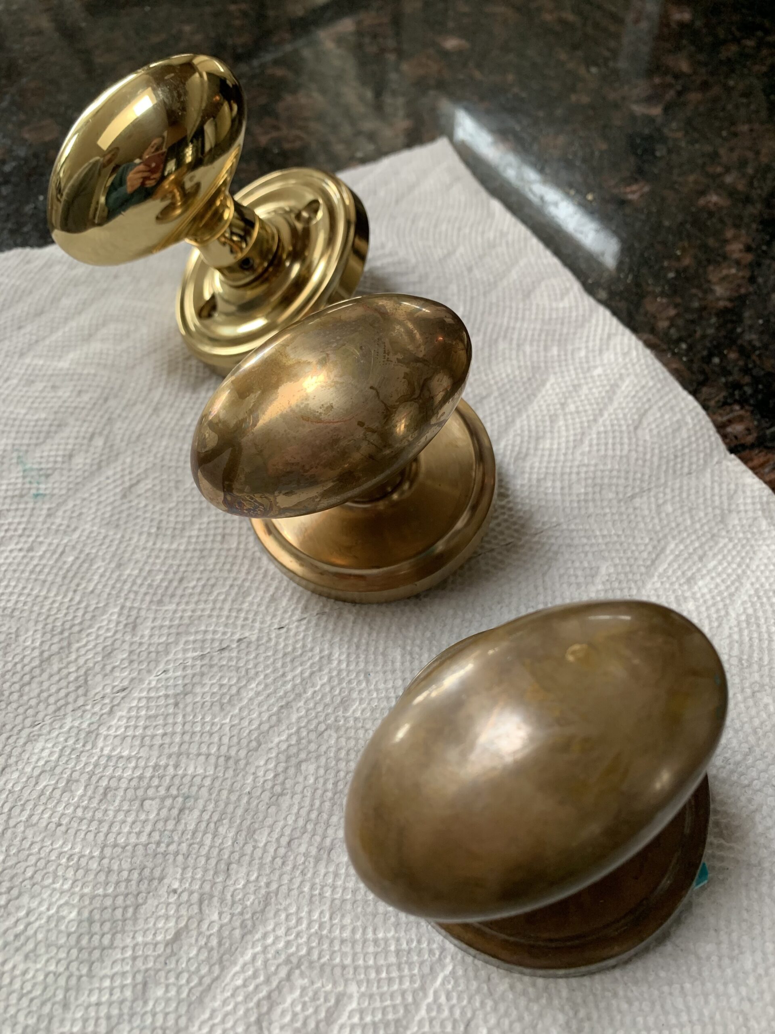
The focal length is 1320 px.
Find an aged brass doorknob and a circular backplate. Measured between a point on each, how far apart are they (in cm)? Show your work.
Aged brass doorknob: at (547, 784), depth ≈ 20.0 cm
Circular backplate: at (600, 907), depth ≈ 23.3 cm
Gap across the image ≈ 3.1 cm
Depth gap = 23.3 − 20.0 = 3.3 cm
Total distance = √(gap across the image² + depth gap²) = √(3.1² + 3.3²) = 4.5 cm
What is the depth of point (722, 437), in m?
0.30
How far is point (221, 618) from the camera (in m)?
0.28
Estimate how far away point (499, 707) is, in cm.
20.5
